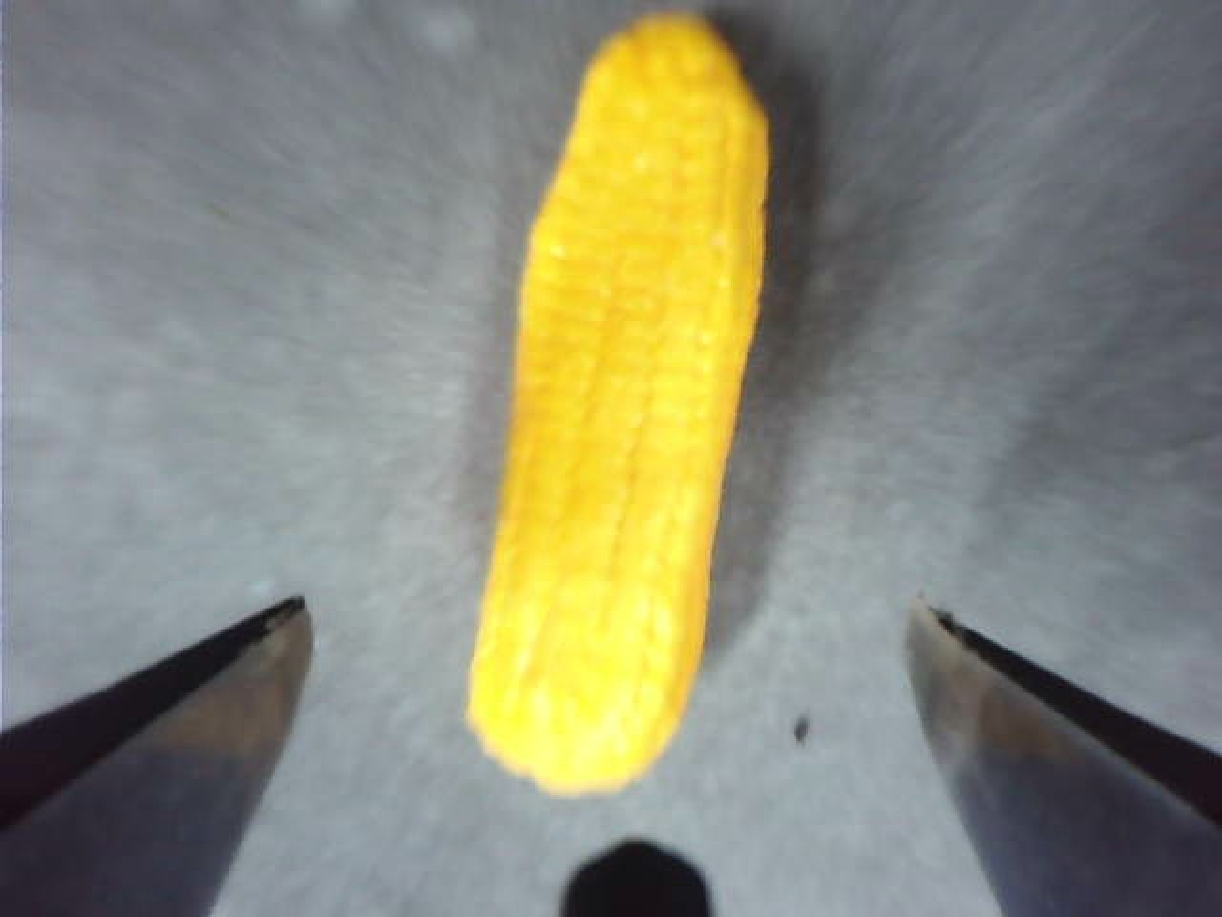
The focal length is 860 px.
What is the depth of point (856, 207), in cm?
16.5
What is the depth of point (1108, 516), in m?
0.17
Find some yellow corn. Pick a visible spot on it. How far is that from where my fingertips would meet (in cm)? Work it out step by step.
Where the fingertips would meet: pixel (625, 621), depth ≈ 13.4 cm
Yellow corn: pixel (646, 237), depth ≈ 14.1 cm
Forward = object depth − fingertip depth = 14.1 − 13.4 = 0.7 cm
Right of the fingertips ≈ 0.3 cm
Down from the fingertips ≈ -6.2 cm
Total distance = √(forward² + right² + down²) = √(0.7² + 0.3² + (-6.2)²) = 6.2 cm
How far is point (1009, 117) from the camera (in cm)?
15.8
